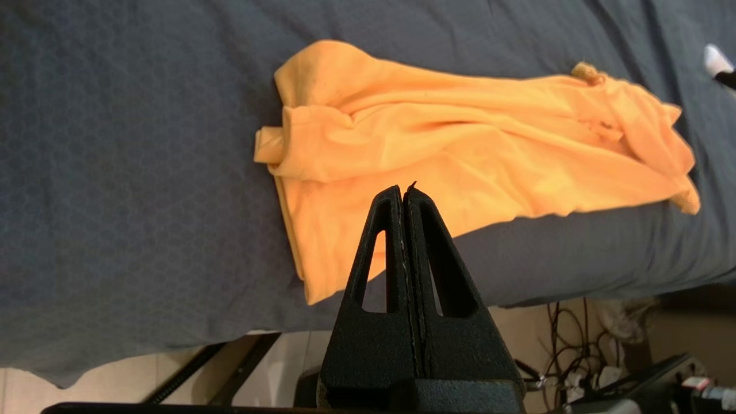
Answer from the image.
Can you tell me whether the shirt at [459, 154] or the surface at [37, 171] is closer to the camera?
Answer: the surface at [37, 171]
